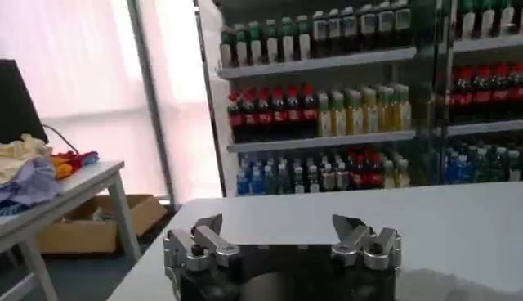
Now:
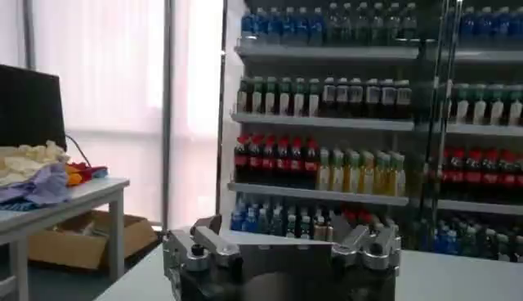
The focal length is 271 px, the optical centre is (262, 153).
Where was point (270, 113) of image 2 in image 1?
[258, 63]
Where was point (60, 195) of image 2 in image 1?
[50, 190]
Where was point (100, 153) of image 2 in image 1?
[86, 138]
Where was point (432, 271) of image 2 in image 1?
[467, 203]
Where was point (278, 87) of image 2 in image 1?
[262, 32]
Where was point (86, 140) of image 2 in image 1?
[68, 126]
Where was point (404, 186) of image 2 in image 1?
[410, 119]
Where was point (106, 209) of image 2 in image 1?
[107, 194]
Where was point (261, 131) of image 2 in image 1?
[252, 84]
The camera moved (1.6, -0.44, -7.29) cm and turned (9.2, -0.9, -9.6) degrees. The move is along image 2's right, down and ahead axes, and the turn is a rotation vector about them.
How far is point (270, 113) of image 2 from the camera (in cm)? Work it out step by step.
Match in image 1: (258, 63)
Lens distortion: small
Corrected for the turn = (258, 63) rotated by (-9.2, 0.9, 9.6) degrees = (273, 110)
Shift in x = 273 - 270 = 3 px, too small to triangulate
Depth: about 138.3 cm
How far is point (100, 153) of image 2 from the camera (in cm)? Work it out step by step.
Match in image 1: (86, 138)
Lens distortion: small
Corrected for the turn = (86, 138) rotated by (-9.2, 0.9, 9.6) degrees = (94, 153)
Shift in x = 94 - 100 = -6 px, too small to triangulate
Depth: about 220.3 cm
